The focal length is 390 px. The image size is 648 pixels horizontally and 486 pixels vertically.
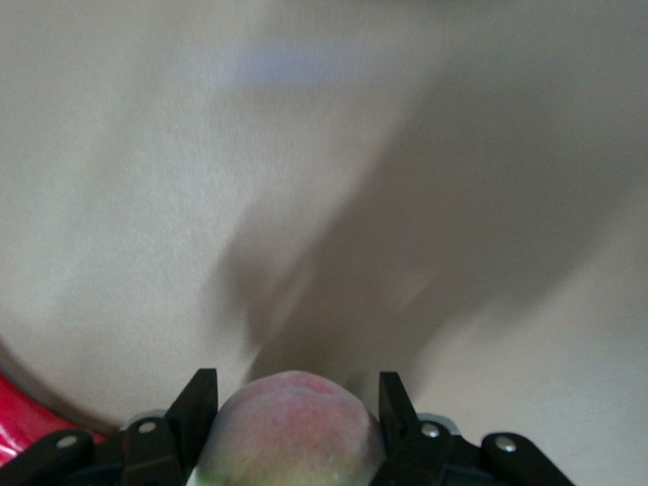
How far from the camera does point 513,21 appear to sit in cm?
14.1

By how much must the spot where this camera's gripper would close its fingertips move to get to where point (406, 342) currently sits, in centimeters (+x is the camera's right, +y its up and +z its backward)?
(4.8, 1.5, -1.7)

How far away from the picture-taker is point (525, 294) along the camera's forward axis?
17.2 cm

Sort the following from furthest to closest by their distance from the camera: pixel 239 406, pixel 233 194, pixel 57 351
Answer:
pixel 57 351
pixel 233 194
pixel 239 406

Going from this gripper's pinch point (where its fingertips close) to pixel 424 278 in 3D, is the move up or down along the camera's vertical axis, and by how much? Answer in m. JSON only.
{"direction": "up", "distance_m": 0.045}

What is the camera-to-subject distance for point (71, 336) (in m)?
0.180

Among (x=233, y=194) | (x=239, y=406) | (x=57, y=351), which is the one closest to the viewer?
(x=239, y=406)

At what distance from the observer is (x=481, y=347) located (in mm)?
181

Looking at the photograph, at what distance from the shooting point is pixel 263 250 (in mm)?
168

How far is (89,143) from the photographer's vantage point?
6.11 inches

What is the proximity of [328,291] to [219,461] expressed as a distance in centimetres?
7.8

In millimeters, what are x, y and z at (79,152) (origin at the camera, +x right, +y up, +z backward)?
(-99, 37, -156)

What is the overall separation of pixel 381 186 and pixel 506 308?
80 mm

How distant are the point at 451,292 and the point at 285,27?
12.6 centimetres

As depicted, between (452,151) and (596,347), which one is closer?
(452,151)

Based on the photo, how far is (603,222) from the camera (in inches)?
6.38

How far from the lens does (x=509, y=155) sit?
15.5 cm

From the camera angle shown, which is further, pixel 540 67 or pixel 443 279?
pixel 443 279

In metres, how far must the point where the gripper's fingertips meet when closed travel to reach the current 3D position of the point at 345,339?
0.030

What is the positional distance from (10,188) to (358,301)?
0.154m

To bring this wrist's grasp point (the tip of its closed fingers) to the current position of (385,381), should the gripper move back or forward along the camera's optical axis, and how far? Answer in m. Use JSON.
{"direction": "back", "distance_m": 0.021}

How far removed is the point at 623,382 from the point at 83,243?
0.839 feet

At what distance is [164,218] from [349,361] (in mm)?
105

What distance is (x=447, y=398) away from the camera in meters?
0.189

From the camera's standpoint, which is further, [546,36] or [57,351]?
[57,351]

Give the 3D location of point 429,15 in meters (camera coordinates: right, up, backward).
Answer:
(0.037, 0.083, -0.141)

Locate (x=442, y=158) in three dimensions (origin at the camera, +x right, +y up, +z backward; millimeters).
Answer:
(46, 34, -156)
